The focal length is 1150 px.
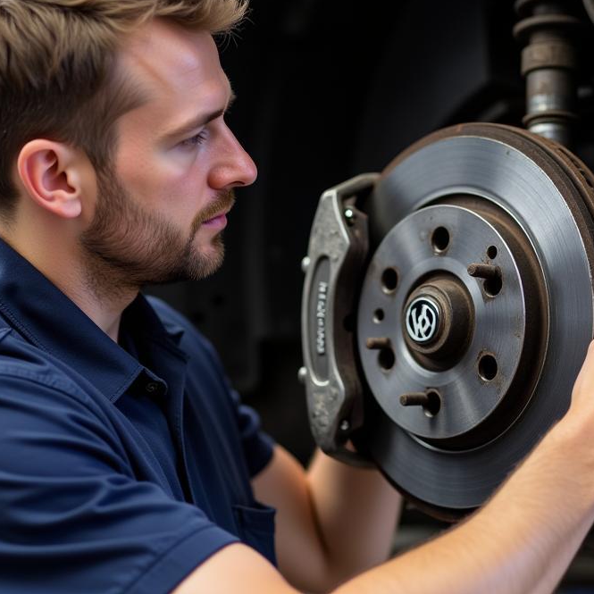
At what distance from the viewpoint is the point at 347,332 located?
1049mm

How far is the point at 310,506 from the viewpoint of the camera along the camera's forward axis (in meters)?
1.27

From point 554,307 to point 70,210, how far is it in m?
0.39

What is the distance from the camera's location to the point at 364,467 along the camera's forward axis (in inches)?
43.4

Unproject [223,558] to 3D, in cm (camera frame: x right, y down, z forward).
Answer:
(-5, 17, 74)

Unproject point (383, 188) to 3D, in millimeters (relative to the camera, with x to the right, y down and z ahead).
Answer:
(79, -98, 1044)

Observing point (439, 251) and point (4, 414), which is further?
point (439, 251)

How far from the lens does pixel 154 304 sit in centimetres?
121

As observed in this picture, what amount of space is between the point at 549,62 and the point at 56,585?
0.60m

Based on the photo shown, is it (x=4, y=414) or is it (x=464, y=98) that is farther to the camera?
(x=464, y=98)

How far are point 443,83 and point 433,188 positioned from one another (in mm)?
251

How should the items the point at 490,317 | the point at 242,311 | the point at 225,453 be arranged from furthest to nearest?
the point at 242,311
the point at 225,453
the point at 490,317

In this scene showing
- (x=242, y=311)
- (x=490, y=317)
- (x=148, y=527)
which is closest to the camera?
(x=148, y=527)

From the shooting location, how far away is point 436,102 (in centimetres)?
121

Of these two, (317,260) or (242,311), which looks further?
(242,311)

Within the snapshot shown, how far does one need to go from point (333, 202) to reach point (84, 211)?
0.74 ft

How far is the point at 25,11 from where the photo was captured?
3.04 feet

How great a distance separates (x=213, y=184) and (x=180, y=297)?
0.33 meters

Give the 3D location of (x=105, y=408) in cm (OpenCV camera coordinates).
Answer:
(-15, 9, 89)

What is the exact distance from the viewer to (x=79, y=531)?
0.74 m

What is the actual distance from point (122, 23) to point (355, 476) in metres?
0.53

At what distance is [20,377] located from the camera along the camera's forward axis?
824 mm

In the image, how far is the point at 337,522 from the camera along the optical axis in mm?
1235
